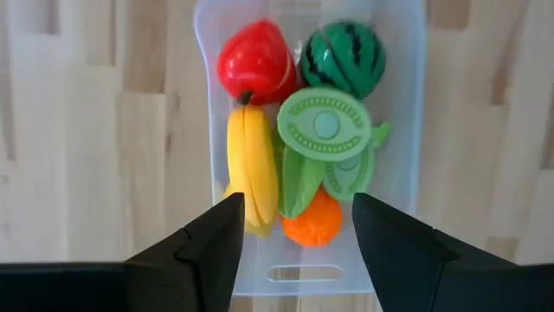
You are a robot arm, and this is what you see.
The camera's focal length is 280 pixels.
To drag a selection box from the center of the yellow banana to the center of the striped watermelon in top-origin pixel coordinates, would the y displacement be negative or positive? negative
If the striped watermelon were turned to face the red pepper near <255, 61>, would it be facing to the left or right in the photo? left
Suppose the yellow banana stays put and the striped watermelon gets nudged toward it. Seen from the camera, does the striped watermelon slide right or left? left
